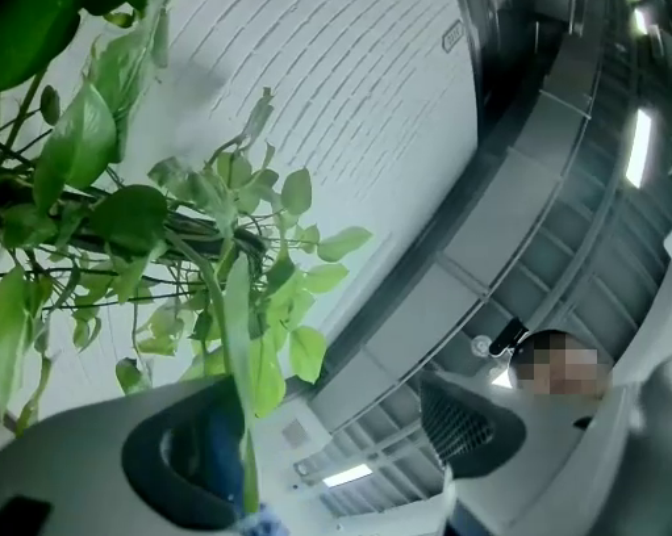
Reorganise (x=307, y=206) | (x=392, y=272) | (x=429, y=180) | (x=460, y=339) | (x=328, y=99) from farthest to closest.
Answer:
(x=392, y=272) > (x=460, y=339) > (x=429, y=180) > (x=328, y=99) > (x=307, y=206)

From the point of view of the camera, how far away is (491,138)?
173.8cm

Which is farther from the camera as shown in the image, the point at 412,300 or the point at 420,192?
the point at 412,300

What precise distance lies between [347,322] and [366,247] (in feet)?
4.41

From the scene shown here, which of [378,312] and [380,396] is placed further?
[378,312]

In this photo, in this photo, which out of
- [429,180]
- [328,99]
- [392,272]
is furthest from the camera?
[392,272]

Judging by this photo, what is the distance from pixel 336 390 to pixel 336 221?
222.7 centimetres

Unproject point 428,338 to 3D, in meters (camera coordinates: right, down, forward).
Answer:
(0.901, 0.683, 1.767)

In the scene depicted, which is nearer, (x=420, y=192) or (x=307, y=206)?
(x=307, y=206)

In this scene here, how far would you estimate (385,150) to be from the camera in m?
1.03

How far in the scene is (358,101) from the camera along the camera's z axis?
726 mm

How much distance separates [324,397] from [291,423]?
0.66 meters

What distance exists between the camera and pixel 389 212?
4.829ft

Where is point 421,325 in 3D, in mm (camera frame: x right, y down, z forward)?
(847, 562, 1824)

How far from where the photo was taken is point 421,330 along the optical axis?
71.47 inches

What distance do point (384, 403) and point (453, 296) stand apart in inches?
66.65

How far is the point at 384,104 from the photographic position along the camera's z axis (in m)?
0.81

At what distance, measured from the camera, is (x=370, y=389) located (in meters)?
2.06

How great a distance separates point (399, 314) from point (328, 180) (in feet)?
5.08

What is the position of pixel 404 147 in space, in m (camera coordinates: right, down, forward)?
(0.419, -0.748, 1.096)

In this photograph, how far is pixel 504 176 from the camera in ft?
4.76

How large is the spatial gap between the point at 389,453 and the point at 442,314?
2.13 meters

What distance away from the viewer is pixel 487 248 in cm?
153.1
